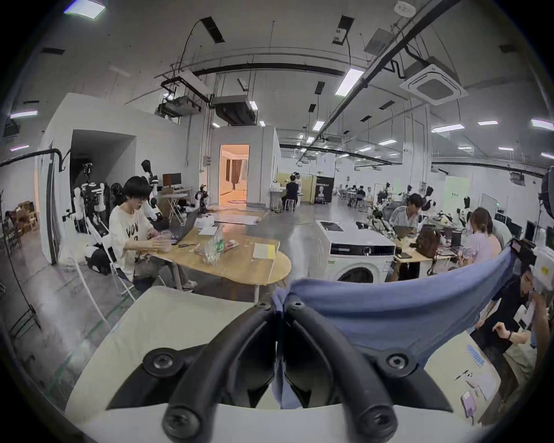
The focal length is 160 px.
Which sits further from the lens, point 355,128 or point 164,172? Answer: point 355,128
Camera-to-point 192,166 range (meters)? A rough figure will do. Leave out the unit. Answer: 4.9
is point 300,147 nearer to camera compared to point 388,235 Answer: No.
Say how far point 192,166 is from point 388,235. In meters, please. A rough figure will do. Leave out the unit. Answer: 5.7
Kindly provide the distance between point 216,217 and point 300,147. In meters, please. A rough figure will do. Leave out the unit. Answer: 4.9
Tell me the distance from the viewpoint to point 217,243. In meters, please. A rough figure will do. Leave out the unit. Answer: 0.9
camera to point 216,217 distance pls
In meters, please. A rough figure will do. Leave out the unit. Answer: 4.4
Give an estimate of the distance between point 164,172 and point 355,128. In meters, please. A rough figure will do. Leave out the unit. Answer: 8.4
